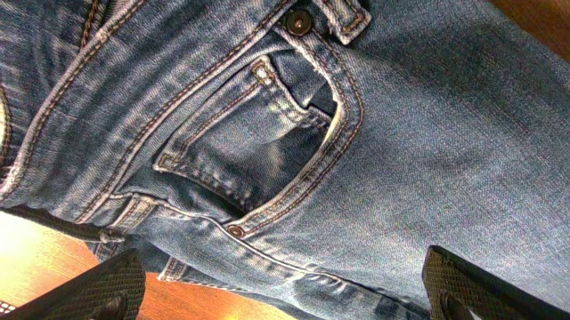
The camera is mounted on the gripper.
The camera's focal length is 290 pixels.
Q1. How far does the hand have to reach forward to get level with the metal rivet at (x=299, y=23)?
(1) 18.7 cm
(2) 9.1 cm
A1. 2

Q2. Horizontal and vertical move so the jaws point at the metal rivet at (x=299, y=23)?
(1) right 0.8 cm, up 7.1 cm
(2) right 0.8 cm, down 7.1 cm
A2. 1

Q3. How big is the gap between the gripper tips and the jeans at (x=265, y=154)?
(1) 10.3 cm
(2) 18.2 cm
(3) 5.8 cm
(4) 3.3 cm
A3. 1

